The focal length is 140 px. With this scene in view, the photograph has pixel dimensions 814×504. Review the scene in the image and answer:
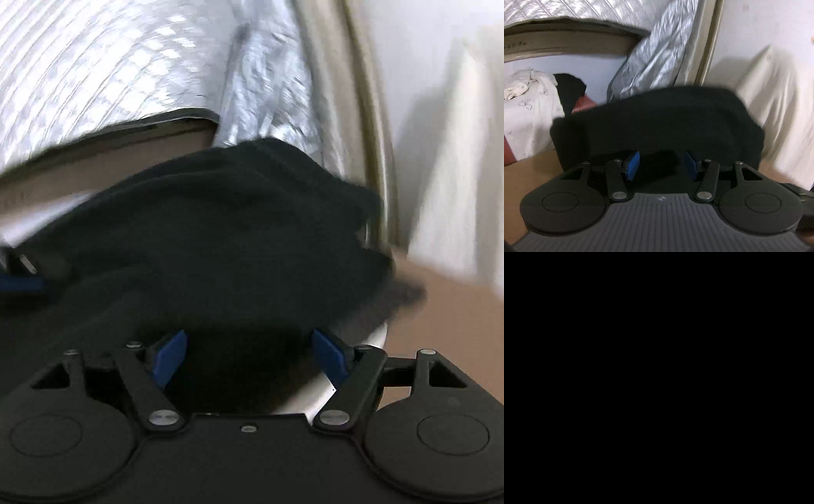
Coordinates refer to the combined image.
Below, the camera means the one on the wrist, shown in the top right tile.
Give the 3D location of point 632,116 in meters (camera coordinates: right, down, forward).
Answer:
(-0.035, -0.013, 0.175)

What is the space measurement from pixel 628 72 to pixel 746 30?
903 mm

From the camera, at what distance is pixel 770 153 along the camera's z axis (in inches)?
21.89

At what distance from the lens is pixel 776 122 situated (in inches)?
20.81

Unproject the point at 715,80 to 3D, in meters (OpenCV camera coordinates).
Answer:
(0.422, -0.362, 1.031)

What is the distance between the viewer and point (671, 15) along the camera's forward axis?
0.65 metres

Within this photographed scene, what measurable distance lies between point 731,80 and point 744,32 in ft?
1.35

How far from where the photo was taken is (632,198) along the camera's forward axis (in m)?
0.06

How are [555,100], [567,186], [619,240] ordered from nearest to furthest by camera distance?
[619,240], [567,186], [555,100]

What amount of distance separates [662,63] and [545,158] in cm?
76.0

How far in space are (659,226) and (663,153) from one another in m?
0.12

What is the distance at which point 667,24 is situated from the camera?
67.5 cm

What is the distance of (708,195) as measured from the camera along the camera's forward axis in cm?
6.3

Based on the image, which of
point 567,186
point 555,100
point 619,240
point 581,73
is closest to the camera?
point 619,240

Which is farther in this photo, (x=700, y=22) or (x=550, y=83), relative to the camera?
(x=700, y=22)

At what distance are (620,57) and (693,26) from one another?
487 millimetres

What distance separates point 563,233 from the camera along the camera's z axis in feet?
0.11

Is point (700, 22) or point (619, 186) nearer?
point (619, 186)

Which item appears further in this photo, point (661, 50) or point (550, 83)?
point (661, 50)

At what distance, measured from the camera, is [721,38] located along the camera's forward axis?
3.008 feet

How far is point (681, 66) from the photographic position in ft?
2.86

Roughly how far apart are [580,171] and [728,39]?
1208 mm

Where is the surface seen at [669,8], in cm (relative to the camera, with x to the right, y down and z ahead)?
(4.6, -66.4, 61.2)
